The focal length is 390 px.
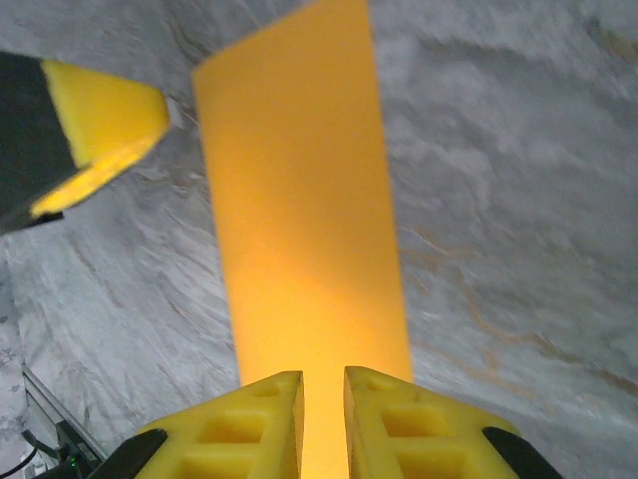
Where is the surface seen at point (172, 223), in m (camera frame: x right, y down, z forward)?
(-0.086, -0.010, 0.226)

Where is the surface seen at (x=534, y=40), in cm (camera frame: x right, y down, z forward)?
(5.3, -4.9, 9.4)

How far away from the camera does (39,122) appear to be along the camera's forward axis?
12.4 centimetres

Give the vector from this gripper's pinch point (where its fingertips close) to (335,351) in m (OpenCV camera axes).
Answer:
(0.005, 0.009, 0.061)

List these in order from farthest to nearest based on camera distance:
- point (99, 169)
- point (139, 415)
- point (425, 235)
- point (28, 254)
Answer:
point (28, 254), point (139, 415), point (99, 169), point (425, 235)

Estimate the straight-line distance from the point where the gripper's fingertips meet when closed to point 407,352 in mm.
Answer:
48

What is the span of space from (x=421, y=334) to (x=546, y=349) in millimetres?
37

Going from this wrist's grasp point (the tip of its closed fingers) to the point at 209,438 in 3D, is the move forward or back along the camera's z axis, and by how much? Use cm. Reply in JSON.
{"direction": "back", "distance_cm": 2.5}

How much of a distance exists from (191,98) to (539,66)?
158 mm

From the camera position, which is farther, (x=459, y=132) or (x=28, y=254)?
(x=28, y=254)

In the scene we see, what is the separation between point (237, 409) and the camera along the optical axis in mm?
71

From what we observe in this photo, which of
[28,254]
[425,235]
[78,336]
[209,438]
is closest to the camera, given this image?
[209,438]

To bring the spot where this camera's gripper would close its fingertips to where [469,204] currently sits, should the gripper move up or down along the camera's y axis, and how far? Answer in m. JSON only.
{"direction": "up", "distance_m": 0.046}

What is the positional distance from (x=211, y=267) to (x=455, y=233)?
0.134m

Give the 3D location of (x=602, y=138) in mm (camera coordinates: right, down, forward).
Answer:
(65, -23, 88)

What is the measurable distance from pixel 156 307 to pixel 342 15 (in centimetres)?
21.1

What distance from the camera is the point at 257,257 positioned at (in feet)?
0.587

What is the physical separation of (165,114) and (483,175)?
120 millimetres

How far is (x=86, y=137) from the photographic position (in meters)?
0.129

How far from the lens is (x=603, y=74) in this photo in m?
0.087

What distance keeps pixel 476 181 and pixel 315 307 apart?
81 millimetres

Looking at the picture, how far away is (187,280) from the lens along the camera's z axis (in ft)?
0.736

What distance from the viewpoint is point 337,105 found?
0.137m

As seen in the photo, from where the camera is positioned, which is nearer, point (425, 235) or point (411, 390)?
point (411, 390)

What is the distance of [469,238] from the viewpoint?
0.113 metres

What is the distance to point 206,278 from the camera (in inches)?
8.29

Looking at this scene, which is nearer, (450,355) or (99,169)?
(450,355)
